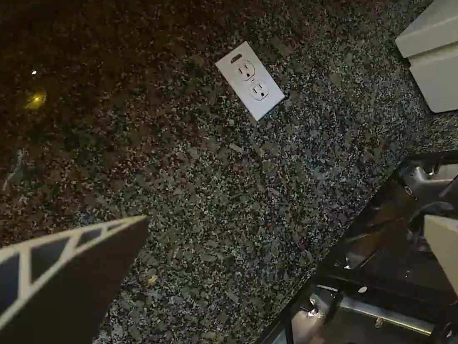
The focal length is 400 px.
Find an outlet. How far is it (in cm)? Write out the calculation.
Position in the image: (243, 69)
Edge pixels: (230, 52), (271, 109)
Size in the image = √((271 - 230)² + (109 - 52)²) = 70 px
True size ≈ 11.2 cm
Depth = focal length × true size / size in the image = 400 × 11.2 / 70 = 64.0 cm
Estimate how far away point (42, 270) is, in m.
0.074
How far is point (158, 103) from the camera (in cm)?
57.0
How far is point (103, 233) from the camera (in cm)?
8.9
